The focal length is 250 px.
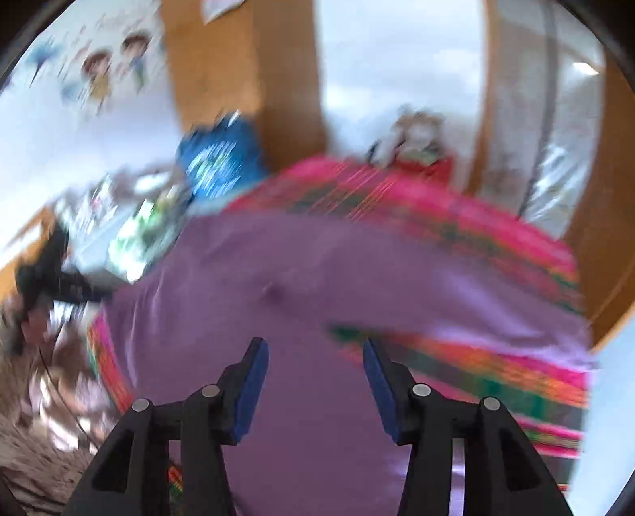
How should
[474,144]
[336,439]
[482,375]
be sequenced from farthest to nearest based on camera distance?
[474,144] > [482,375] > [336,439]

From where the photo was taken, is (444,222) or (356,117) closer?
(444,222)

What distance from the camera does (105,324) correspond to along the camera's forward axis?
28.7cm

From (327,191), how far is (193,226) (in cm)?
30.0

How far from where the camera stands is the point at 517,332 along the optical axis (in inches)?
9.73

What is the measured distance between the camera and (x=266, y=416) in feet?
0.678

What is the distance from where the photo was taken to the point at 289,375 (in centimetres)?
24.0

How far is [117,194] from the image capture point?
1.058 m

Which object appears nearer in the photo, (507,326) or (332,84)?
(507,326)

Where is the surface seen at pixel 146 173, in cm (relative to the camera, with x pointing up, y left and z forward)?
(60.5, 116.2, 132.4)

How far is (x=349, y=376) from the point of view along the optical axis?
0.777ft

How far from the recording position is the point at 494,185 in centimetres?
127.4

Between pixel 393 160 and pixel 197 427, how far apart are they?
1313 millimetres

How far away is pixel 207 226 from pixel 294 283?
238mm

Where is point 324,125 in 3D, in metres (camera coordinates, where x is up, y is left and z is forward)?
(0.892, -0.047, 1.489)

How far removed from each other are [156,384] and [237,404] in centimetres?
25.5

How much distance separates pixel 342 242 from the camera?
0.393 metres

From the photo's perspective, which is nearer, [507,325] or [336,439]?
[336,439]

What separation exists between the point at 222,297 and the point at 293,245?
140 millimetres

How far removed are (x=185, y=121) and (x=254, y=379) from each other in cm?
178.1

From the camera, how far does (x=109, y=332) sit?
0.276 metres

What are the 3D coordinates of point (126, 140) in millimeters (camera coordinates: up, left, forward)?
(801, 1224, 1102)

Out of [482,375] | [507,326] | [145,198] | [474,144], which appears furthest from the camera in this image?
[145,198]
